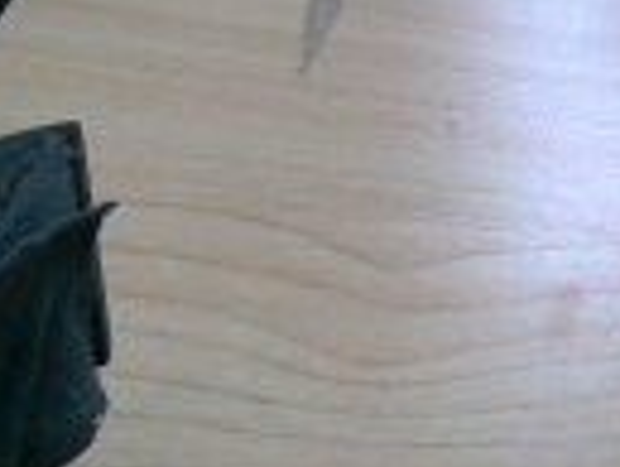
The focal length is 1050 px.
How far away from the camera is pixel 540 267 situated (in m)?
0.20

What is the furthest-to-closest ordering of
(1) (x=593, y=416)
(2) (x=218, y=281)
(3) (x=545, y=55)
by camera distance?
(3) (x=545, y=55)
(2) (x=218, y=281)
(1) (x=593, y=416)

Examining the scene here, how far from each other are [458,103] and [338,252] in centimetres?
6.4

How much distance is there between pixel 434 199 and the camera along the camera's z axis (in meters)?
0.21

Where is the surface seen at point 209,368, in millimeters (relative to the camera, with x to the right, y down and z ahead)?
(-15, 21, 175)

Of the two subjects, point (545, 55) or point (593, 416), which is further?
point (545, 55)

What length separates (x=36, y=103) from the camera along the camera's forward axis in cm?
23.2

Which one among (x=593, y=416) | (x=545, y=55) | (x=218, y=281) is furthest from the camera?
(x=545, y=55)

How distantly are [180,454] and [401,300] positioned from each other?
1.92 inches

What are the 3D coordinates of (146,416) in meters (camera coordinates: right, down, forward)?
(-0.023, 0.027, 0.167)

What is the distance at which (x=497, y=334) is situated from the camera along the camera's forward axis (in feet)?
0.60

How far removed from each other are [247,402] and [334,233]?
0.148ft

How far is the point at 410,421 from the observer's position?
0.17 metres

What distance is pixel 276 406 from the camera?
0.555ft

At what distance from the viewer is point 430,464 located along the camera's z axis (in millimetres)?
161

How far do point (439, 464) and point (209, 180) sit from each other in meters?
0.08

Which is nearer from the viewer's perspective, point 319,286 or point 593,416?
point 593,416

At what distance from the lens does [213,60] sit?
252mm

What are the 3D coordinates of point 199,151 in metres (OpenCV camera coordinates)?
(-0.022, -0.017, 0.222)

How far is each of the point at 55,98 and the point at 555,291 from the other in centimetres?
11.4

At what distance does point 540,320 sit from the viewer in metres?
0.19

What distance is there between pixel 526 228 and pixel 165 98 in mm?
85
